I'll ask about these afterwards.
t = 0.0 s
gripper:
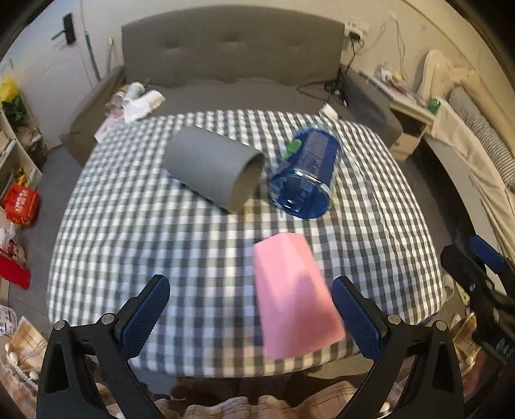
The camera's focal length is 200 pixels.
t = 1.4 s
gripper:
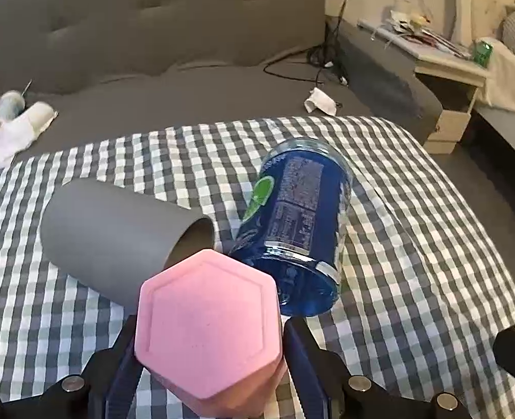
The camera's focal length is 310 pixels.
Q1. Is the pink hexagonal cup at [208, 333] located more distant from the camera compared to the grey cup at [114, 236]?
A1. No.

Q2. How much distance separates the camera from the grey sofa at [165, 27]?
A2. 83.1cm.

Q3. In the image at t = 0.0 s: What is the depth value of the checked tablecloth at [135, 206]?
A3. 21.9cm.

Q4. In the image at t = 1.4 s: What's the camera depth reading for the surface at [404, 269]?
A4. 23.0cm.

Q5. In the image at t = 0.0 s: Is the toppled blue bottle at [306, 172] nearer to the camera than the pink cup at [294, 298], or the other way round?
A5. The pink cup.

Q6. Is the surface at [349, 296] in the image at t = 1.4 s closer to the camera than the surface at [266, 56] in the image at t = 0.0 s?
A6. Yes.

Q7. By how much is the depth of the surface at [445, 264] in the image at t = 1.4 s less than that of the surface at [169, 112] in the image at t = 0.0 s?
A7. 42.4cm.

